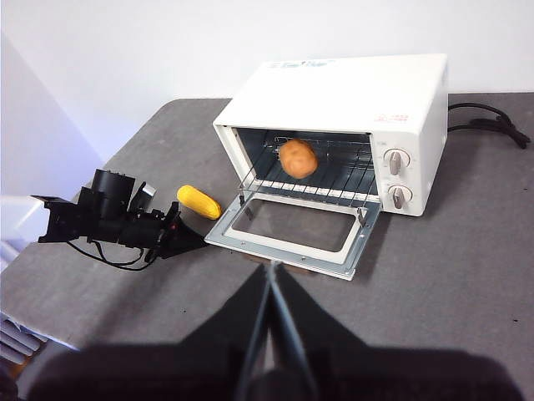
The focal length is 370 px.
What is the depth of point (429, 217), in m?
0.654
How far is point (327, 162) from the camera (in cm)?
76.2
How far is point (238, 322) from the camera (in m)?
0.088
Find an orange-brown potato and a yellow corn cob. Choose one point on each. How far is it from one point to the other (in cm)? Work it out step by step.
Orange-brown potato: pixel (297, 156), depth ≈ 65.0 cm
Yellow corn cob: pixel (189, 196), depth ≈ 81.8 cm
Offset across the image ≈ 23.4 cm
Depth offset = 81.8 − 65.0 = 16.8 cm
Distance = √(offset across the image² + depth offset²) = √(23.4² + 16.8²) = 28.8 cm
